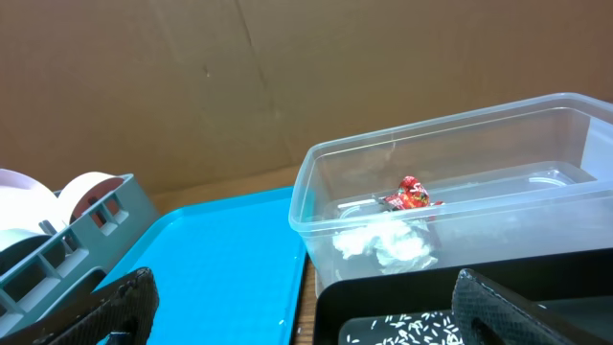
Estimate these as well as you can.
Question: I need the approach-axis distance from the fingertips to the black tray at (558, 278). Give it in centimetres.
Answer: 11.8 cm more.

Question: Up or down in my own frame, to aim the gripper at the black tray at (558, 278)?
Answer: Go down.

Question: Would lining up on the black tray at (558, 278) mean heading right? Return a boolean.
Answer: True

